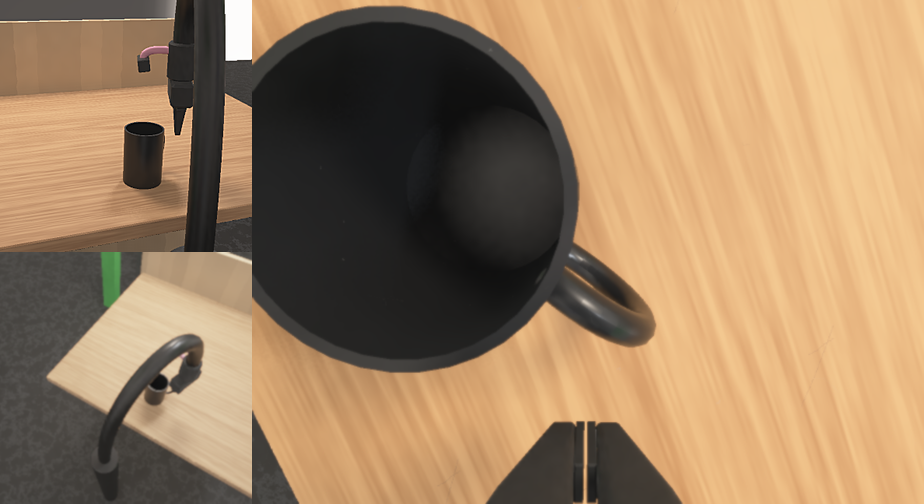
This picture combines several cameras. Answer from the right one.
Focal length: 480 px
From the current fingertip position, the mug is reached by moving 2.8 in left, 2.5 in up and 3.1 in forward.
